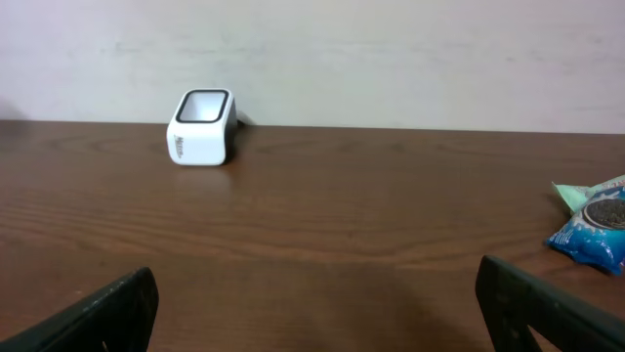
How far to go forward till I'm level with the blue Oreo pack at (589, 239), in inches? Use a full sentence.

Along where the gripper points, the separation between its tips and the blue Oreo pack at (589, 239) is 7.3 in.

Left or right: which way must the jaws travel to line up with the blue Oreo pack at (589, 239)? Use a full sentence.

Aligning the TCP with the blue Oreo pack at (589, 239) requires a shift to the right.

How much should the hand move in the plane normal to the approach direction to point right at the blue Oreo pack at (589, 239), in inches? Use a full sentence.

The in-plane displacement from the gripper axis to the blue Oreo pack at (589, 239) amounts to 10.8 in to the right and 4.5 in down.

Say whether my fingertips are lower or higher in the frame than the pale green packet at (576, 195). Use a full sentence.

In the frame, the fingertips appear lower than the pale green packet at (576, 195).

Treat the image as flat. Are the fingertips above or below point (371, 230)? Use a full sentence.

The fingertips appear below point (371, 230) in the image.

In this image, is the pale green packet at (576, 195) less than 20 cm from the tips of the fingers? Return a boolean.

False

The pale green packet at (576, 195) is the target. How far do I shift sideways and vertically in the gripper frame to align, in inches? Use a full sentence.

The alignment correction needed for the pale green packet at (576, 195) in the end effector's frame is 12.5 in to the right and 4.2 in down.

